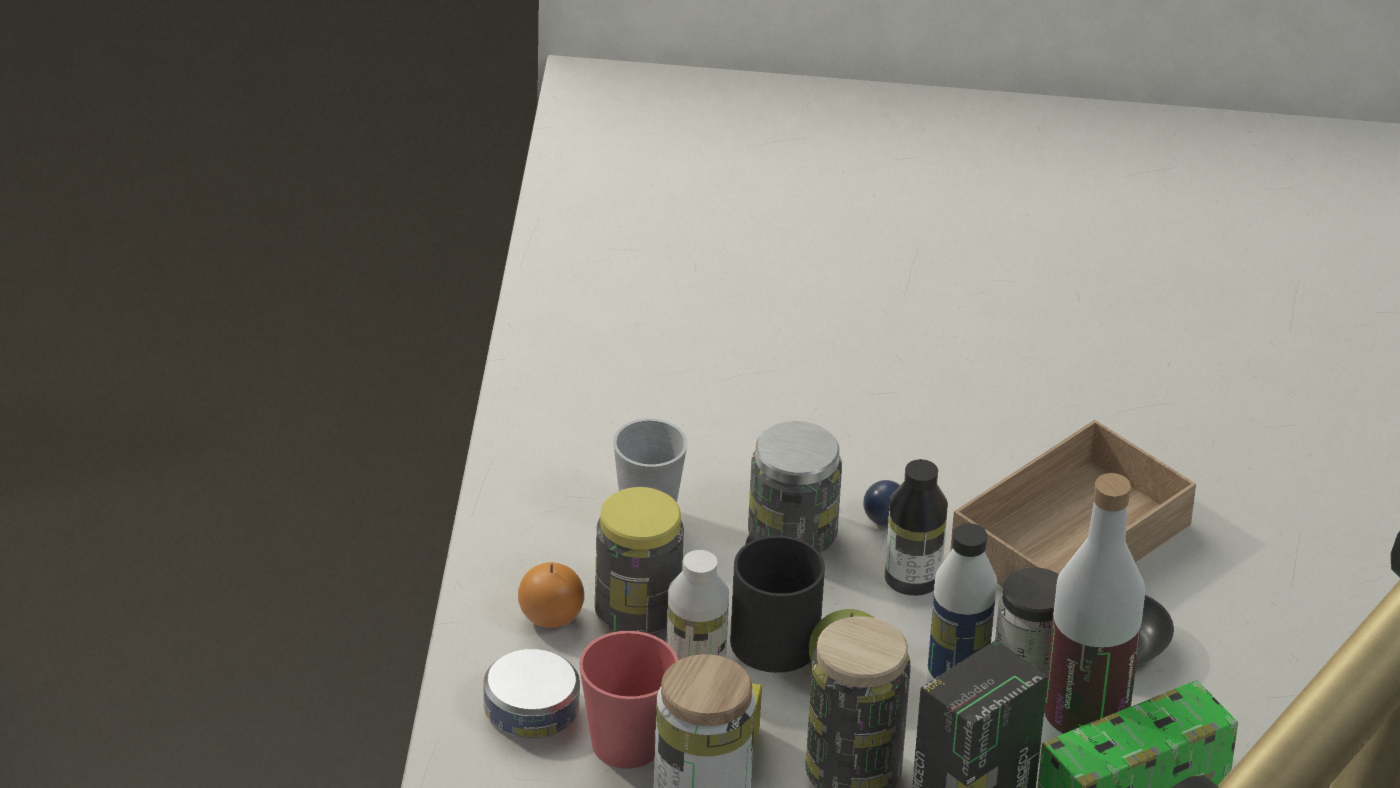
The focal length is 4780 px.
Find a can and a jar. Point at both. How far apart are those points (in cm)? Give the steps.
Can: pixel (531, 693), depth ~ 419.6 cm
Jar: pixel (796, 484), depth ~ 433.8 cm
Gap in the image plane ~ 29.7 cm
Depth gap = 433.8 - 419.6 = 14.2 cm
Straight-line distance = sqrt(gap in the image plane**2 + depth gap**2) = sqrt(29.7**2 + 14.2**2) = 32.9 cm
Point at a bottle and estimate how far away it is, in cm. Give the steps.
Pixel: (916, 530)
Edges: (888, 525), (945, 529)
Apparent size = sqrt((945 - 888)**2 + (529 - 525)**2) = 57 px
Actual size ~ 5.2 cm
Distance from the camera = focal length * actual size / apparent size = 4780 * 5.2 / 57 = 436.1 cm
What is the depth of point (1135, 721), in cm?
411.3
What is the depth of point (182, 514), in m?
5.473
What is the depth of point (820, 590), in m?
4.248
